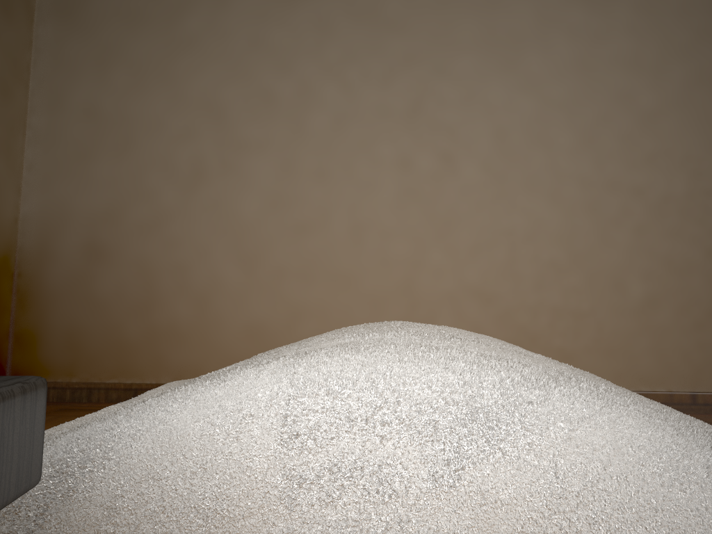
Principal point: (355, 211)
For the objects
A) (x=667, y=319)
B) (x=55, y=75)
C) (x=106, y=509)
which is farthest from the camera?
(x=55, y=75)

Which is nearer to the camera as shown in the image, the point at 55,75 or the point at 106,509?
the point at 106,509

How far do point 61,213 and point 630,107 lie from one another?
9.87 feet

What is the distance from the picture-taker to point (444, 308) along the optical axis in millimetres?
3038

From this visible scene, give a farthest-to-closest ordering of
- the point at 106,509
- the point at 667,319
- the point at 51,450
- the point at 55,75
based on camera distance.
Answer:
the point at 55,75 > the point at 667,319 > the point at 51,450 > the point at 106,509

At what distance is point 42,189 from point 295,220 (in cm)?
140

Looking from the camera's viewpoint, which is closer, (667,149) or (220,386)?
(220,386)

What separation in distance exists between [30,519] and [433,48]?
3.09 m

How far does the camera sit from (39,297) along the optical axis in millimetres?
3224

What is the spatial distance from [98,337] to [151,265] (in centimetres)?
46

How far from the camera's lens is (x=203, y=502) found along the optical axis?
0.35 m

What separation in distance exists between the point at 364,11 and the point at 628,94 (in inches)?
56.0

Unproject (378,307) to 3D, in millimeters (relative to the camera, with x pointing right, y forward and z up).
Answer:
(113, 3068, -479)

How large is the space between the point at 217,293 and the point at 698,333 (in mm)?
2357

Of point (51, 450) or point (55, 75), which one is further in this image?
point (55, 75)

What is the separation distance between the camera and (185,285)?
317cm

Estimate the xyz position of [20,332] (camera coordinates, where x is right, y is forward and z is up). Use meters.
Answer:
(-1.75, 3.21, -0.63)

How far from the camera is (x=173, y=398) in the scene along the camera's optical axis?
428 millimetres

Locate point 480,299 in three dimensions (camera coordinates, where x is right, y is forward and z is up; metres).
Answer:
(0.61, 3.03, -0.43)

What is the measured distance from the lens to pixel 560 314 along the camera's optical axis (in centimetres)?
299

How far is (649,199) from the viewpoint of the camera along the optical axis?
303 centimetres

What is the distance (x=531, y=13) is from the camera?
320 centimetres

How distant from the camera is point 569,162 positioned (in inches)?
121
